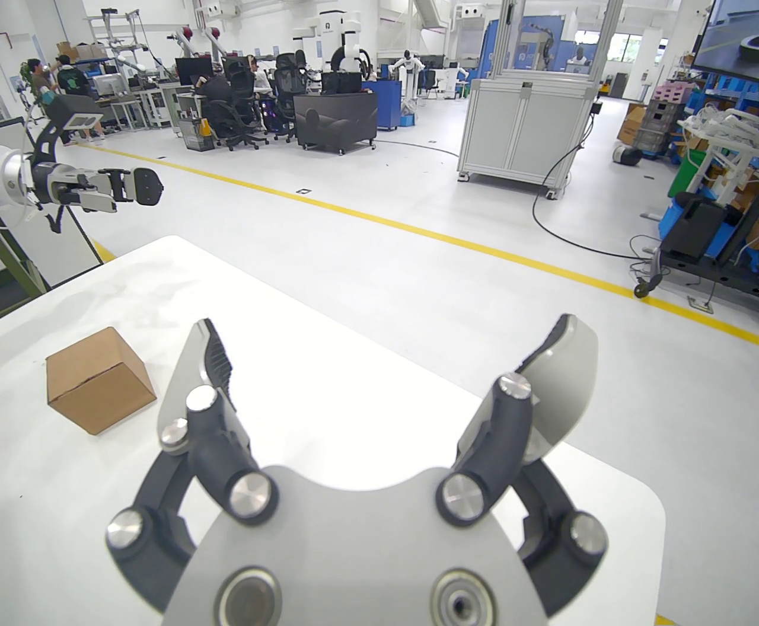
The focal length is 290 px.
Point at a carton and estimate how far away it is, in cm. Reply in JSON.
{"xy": [98, 380], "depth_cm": 31.5}
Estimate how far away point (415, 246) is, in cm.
189.6
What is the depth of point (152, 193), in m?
0.452
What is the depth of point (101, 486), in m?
0.297
